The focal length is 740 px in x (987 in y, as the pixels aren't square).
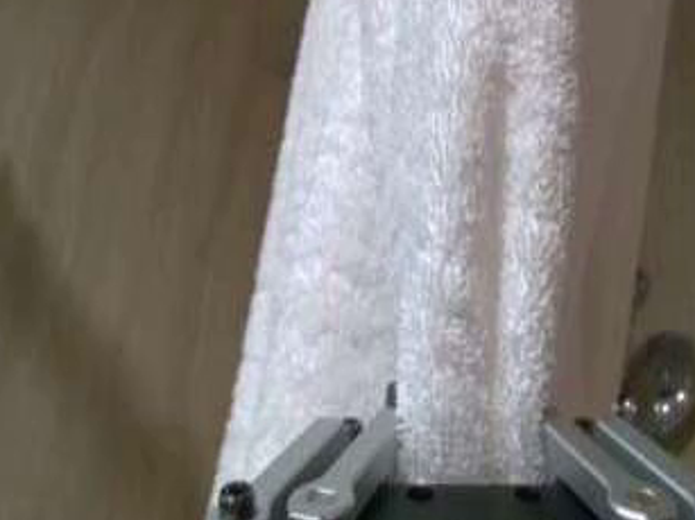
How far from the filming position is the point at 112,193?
39.93 inches

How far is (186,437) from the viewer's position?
40.23 inches

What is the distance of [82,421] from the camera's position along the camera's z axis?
0.963m

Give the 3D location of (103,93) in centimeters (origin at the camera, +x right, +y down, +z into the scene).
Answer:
(-32.9, -17.1, 102.6)

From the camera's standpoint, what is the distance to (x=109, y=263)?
1003 millimetres

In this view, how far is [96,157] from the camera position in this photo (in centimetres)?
101.0

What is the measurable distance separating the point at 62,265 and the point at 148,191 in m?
0.132

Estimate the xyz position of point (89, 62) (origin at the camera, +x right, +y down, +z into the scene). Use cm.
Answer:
(-34.6, -20.3, 102.3)

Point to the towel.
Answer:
[481,62]

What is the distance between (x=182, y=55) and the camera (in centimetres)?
108.9

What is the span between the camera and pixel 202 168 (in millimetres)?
1082

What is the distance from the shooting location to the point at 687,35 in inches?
36.68

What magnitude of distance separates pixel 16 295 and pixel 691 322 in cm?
81.1

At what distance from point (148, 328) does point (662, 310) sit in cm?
66.0

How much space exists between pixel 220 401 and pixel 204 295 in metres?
0.111
